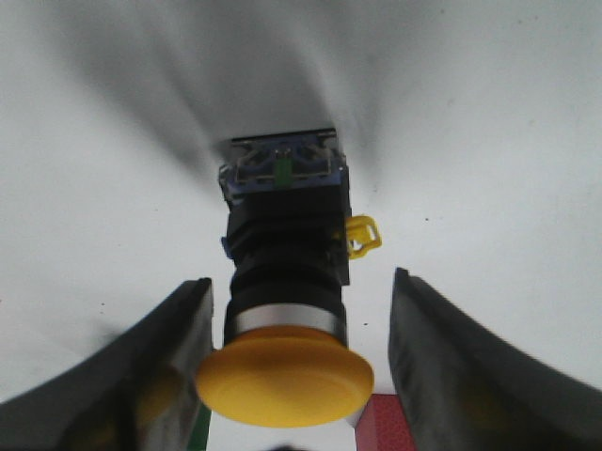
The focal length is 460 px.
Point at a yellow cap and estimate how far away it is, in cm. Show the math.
Pixel: (283, 376)
Opposite edges: (197, 376), (372, 376)
Span in pixels = 372 − 197 = 175 px
Physical span ≈ 3.5 cm
Depth = focal length × physical span / span in pixels = 460 × 3.5 / 175 = 9.2 cm
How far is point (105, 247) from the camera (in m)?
0.18
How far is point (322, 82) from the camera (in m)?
0.12
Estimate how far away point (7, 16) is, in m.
0.11
